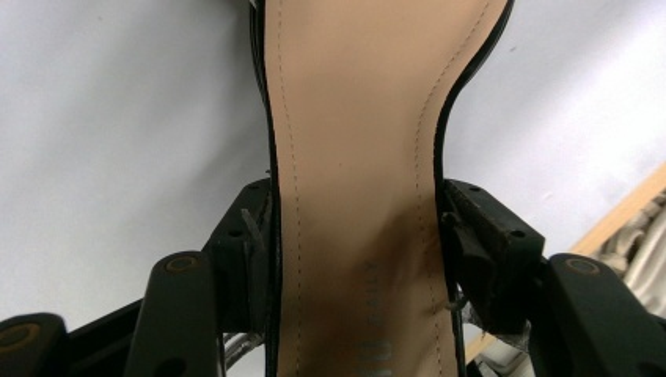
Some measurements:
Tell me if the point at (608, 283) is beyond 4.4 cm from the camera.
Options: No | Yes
Yes
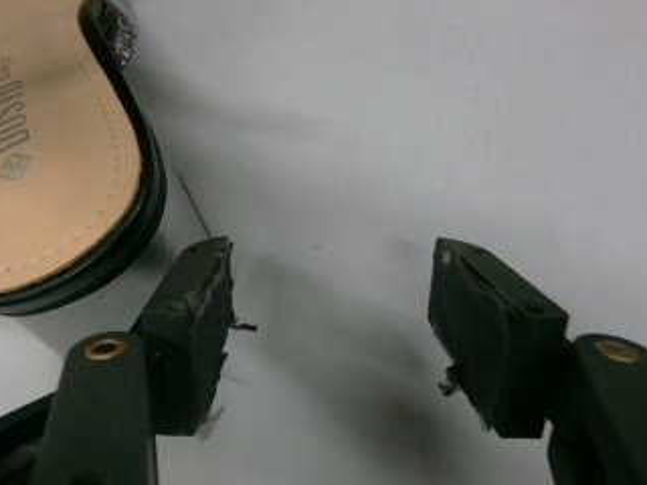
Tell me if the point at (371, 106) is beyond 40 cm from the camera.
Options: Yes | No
No
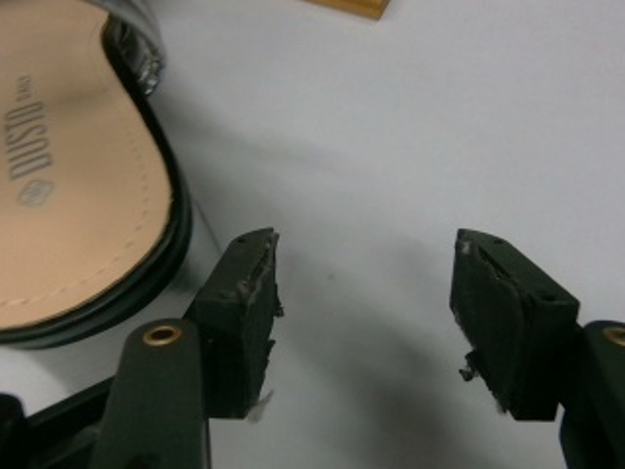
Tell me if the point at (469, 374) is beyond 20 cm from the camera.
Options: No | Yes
No
